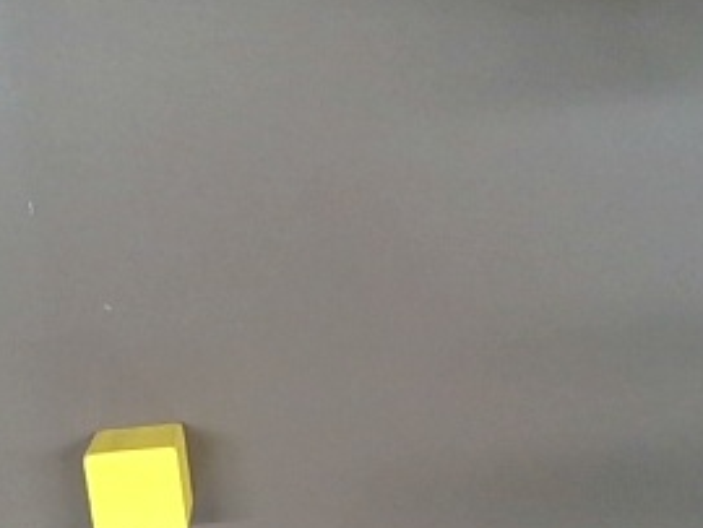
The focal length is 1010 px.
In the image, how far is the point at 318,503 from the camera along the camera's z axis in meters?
0.570

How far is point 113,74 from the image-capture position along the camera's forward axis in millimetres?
532

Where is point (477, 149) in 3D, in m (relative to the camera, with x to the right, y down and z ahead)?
(0.065, -0.059, 0.555)

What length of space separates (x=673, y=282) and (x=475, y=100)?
148 millimetres

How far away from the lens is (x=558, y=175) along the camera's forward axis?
0.560 metres

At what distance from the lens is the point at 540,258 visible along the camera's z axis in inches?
22.24

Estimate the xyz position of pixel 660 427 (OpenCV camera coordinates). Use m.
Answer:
(0.172, 0.093, 0.583)

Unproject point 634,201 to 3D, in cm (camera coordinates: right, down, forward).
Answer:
(14.9, -3.2, 56.6)

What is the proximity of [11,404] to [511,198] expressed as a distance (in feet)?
0.977

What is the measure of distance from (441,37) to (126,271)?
20.7 cm

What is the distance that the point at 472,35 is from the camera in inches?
21.55

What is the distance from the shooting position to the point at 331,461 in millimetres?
568

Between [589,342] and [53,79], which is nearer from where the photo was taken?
[53,79]

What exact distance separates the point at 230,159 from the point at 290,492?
190 mm

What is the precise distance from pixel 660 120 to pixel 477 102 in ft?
0.318

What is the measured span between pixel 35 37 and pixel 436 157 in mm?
221

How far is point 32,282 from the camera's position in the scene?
1.773ft

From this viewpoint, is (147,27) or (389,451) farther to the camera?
(389,451)

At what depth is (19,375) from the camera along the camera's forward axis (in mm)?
545

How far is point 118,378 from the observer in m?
0.551
